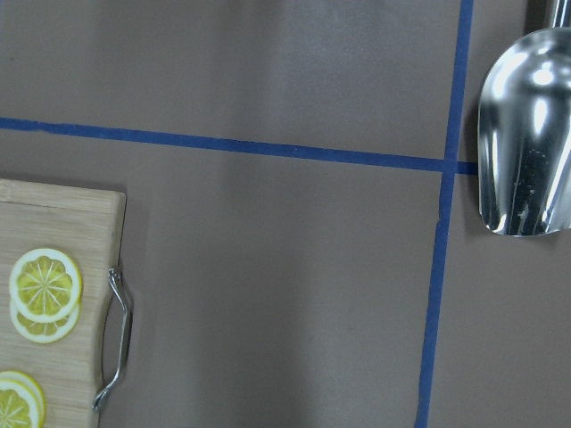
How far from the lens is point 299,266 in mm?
337

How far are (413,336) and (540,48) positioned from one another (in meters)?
0.233

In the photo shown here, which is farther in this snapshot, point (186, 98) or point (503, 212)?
point (186, 98)

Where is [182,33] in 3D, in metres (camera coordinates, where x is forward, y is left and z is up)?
(0.349, 0.088, 0.152)

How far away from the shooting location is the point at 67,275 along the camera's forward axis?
32.6 cm

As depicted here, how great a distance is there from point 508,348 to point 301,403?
0.556ft

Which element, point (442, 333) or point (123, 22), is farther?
point (123, 22)

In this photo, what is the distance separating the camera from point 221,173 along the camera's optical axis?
343mm

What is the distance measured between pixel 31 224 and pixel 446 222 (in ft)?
1.100

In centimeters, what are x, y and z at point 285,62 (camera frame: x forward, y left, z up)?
(34.2, 0.1, 12.4)

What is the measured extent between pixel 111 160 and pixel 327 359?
24.4 cm

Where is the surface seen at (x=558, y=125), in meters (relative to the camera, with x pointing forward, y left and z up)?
(0.301, -0.199, 0.064)

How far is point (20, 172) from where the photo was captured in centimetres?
35.6

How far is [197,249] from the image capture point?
343 mm

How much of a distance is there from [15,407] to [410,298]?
0.325 metres

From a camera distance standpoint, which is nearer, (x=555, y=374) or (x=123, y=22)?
(x=555, y=374)

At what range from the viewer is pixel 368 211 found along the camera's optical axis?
334 millimetres

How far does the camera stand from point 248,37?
0.345m

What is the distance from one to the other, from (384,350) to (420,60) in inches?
9.31

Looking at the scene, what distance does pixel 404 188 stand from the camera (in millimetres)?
332

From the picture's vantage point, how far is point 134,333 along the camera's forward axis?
13.56 inches
